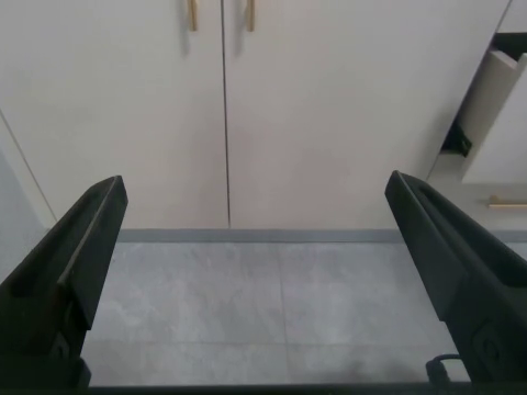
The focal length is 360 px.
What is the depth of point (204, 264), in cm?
94.0
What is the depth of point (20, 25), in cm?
52.9
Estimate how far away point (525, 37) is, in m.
0.542
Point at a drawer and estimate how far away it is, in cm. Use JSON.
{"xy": [522, 111], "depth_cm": 54.3}
